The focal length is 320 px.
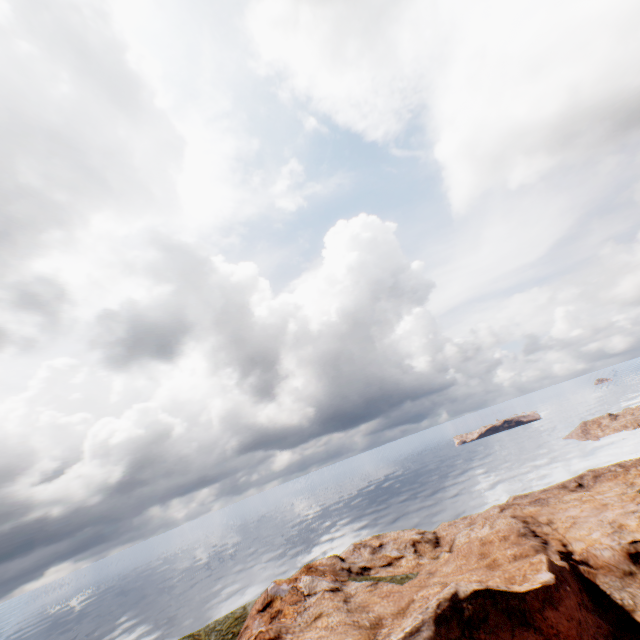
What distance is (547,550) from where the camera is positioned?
26.6 metres

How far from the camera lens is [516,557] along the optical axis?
25.9m

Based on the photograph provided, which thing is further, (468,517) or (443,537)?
(468,517)

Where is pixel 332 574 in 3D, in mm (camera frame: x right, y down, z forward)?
(1100, 22405, 28172)

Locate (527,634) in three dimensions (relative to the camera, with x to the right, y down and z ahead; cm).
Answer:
(955, 1447, 1473)

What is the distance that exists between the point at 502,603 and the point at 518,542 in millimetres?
18004

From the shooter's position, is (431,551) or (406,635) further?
(431,551)

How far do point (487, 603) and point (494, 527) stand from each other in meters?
25.4

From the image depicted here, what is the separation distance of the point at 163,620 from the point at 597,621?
95540 mm

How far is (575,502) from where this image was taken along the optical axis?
1513 inches

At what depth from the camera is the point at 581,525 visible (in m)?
32.2

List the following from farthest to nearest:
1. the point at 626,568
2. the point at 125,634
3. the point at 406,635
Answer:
the point at 125,634 → the point at 626,568 → the point at 406,635

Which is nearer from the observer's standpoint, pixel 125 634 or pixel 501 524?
pixel 501 524

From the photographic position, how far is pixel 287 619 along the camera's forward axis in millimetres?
19750

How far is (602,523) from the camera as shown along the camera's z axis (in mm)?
31453

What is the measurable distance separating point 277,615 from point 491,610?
45.3 ft

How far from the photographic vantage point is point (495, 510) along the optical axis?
39406 millimetres

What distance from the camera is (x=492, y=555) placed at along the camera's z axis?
91.5 feet

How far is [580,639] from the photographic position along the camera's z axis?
51.3 feet

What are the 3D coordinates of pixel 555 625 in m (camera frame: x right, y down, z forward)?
(11.34, 14.72, 15.41)

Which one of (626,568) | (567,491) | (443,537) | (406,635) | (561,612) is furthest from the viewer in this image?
(567,491)

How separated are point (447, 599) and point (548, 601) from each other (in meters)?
5.72

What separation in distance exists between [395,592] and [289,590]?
24.5 feet
